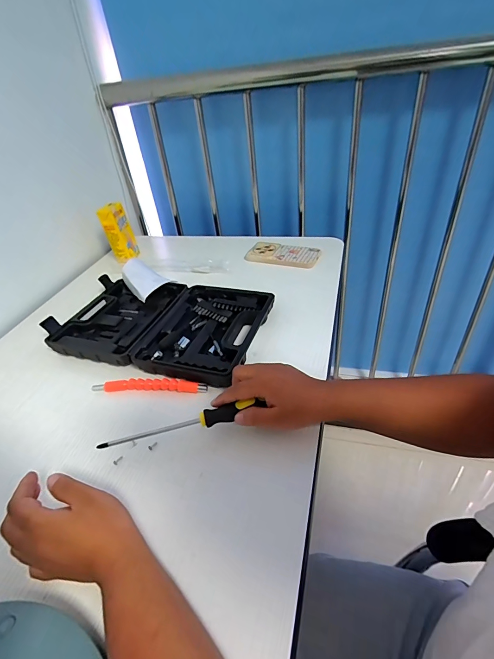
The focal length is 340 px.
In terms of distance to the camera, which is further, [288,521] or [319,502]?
[319,502]

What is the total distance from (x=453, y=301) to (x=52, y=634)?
1287 millimetres

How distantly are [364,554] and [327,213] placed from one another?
42.54 inches

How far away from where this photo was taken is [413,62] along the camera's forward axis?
0.682 metres

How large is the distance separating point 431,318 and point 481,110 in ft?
2.212

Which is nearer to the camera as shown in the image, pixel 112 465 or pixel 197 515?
pixel 197 515

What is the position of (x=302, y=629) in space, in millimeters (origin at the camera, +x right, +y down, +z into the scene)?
(67, 363, 411)

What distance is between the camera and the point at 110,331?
594 millimetres

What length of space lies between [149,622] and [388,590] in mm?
341

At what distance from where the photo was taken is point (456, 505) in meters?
1.062

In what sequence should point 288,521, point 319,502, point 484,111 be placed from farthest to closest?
point 319,502 → point 484,111 → point 288,521

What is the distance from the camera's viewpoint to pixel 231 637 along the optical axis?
0.273 meters

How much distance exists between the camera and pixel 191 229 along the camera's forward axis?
105.1 centimetres

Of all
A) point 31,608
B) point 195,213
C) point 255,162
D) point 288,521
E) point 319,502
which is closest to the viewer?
point 31,608

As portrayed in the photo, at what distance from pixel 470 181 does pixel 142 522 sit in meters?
1.042

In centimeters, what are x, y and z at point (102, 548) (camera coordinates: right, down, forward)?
(-11.7, 17.7, 27.4)

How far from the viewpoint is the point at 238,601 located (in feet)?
0.965

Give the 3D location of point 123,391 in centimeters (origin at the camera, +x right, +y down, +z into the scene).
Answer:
(-17.9, 9.0, 49.3)

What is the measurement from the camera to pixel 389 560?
1071 mm

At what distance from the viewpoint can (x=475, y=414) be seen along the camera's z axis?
359mm

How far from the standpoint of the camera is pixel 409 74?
70.4 centimetres

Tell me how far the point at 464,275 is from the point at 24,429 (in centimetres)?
123.3

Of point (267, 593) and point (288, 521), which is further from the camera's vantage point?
point (288, 521)
